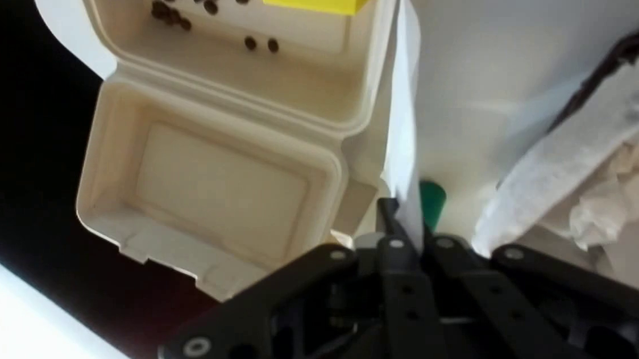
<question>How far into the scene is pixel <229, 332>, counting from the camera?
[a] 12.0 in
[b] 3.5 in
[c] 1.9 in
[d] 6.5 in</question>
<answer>b</answer>
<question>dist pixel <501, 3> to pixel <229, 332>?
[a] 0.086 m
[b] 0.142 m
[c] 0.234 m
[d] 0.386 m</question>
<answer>c</answer>
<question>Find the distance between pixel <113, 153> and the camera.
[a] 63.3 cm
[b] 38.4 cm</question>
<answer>b</answer>
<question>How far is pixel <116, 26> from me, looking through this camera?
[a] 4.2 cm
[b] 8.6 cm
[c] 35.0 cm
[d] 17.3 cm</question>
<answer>c</answer>
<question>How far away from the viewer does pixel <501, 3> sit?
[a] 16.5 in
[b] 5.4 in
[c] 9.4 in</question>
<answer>c</answer>
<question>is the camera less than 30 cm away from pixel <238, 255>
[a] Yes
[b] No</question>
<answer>b</answer>
